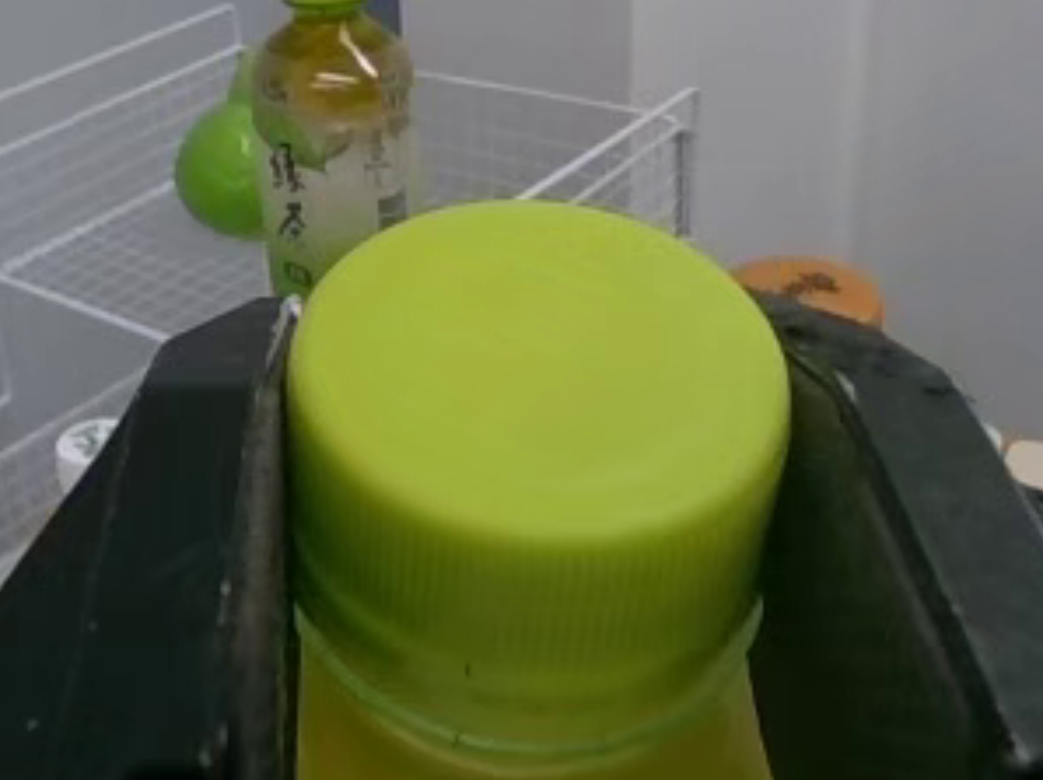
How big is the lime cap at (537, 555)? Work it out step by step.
Physical size ~ 3.6 cm
Opposite edges: (537, 204), (537, 750)
Size in pixels = 750 - 204 = 546 px
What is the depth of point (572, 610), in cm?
7.4
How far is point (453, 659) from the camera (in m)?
0.078
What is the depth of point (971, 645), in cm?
6.2
